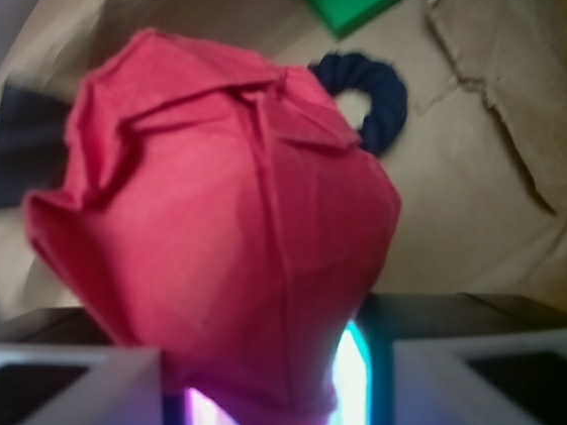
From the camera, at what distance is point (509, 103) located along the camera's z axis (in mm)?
160

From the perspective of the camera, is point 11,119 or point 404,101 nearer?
point 11,119

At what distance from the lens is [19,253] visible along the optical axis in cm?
8.1

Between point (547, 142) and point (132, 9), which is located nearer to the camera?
point (132, 9)

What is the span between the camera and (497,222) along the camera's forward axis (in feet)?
0.550

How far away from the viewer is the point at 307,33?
17.2 cm

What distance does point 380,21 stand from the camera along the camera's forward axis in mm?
167

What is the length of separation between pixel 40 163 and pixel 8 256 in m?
0.026

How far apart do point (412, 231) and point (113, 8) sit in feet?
0.515

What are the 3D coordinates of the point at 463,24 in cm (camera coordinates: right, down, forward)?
(8.9, -9.2, 15.9)

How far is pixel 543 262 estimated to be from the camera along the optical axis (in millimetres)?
164

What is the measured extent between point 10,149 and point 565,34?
240 mm

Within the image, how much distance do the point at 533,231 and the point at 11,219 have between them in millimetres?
215

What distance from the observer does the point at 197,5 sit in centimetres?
14.7

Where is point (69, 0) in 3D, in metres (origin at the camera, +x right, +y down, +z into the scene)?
(-0.059, -0.059, 0.083)

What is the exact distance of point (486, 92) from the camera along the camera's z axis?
160mm

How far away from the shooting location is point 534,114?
16.0 centimetres

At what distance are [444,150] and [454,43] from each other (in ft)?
0.171

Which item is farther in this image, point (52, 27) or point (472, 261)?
point (472, 261)

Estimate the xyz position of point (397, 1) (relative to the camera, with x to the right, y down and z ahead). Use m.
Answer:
(0.059, -0.108, 0.165)

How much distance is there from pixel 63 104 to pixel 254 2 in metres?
0.118
